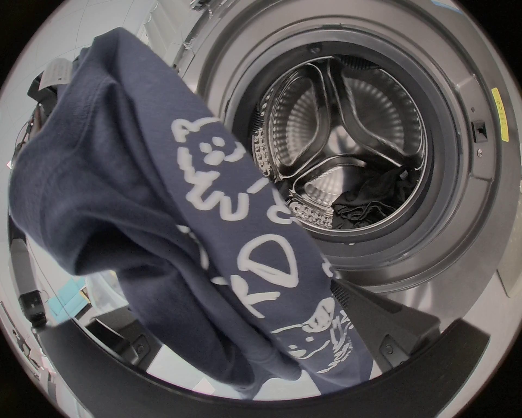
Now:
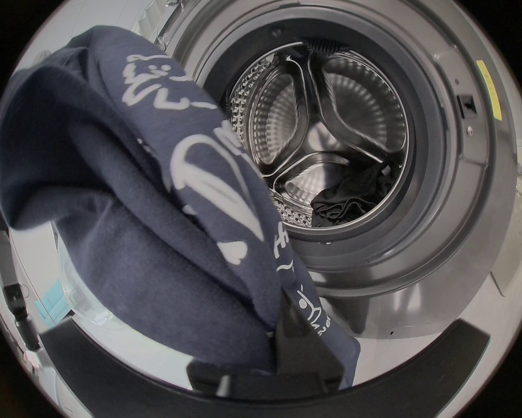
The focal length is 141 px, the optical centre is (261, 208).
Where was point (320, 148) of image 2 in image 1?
[340, 151]
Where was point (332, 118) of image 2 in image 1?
[352, 121]
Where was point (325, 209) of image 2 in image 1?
[347, 211]
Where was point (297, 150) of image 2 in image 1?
[317, 154]
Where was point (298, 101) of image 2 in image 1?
[319, 104]
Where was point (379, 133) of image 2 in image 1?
[395, 135]
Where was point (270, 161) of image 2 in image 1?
[290, 163]
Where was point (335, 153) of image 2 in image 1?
[354, 156]
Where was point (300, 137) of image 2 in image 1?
[321, 141]
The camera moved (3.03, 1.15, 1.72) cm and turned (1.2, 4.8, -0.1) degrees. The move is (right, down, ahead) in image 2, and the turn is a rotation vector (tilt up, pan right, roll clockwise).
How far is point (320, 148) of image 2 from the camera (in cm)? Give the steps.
Same point in image 1: (340, 151)
Lens distortion: too large to triangulate
Depth by eye: about 36.0 cm
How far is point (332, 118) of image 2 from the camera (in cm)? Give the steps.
Same point in image 1: (352, 121)
Lens distortion: too large to triangulate
Depth by eye: about 29.8 cm
